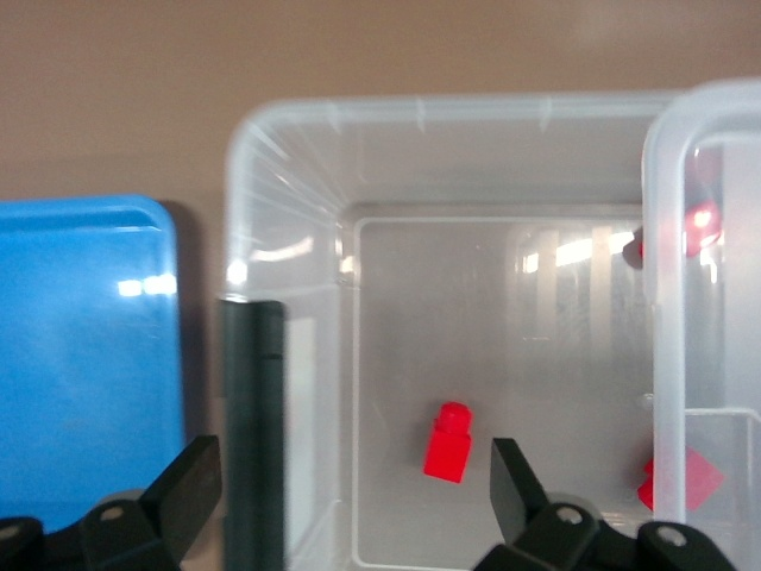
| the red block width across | 1.3 inches |
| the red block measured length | 2.4 inches |
